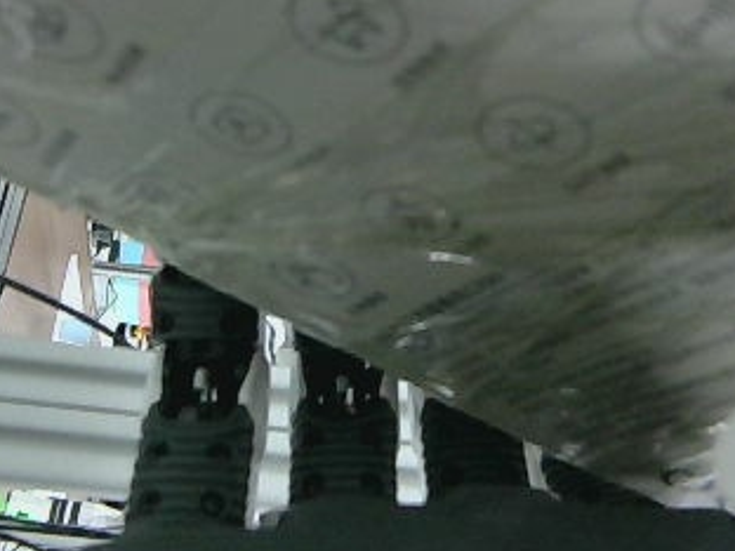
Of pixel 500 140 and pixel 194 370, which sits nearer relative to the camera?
pixel 500 140

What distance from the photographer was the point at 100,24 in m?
0.081

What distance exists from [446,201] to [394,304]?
0.017m

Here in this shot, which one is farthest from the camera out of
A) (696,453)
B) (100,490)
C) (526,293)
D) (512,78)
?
(100,490)

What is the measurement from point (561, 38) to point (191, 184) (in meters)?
0.037

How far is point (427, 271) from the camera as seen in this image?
0.102 meters

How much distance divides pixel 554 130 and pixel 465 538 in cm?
3.5

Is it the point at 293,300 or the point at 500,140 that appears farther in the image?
the point at 293,300

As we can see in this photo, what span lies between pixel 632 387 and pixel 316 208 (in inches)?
1.58

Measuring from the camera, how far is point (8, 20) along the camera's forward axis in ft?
0.271

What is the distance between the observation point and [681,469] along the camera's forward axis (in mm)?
127

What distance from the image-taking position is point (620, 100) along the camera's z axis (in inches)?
3.19

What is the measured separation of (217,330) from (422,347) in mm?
36

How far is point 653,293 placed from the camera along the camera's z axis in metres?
0.100

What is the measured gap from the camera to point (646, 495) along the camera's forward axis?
0.133m

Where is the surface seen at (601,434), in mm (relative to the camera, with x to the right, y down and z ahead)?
(26, 17, 123)

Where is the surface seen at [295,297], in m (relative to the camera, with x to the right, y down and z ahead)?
(-0.007, 0.002, 0.108)

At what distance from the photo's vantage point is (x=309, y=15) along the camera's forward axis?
7.8cm

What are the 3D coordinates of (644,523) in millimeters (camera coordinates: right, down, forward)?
(24, 21, 97)

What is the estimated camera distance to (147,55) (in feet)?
0.273

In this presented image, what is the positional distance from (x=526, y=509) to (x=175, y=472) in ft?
0.180

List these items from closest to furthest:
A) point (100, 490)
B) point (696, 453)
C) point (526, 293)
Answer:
point (526, 293)
point (696, 453)
point (100, 490)

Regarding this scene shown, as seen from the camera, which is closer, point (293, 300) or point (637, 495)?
point (293, 300)
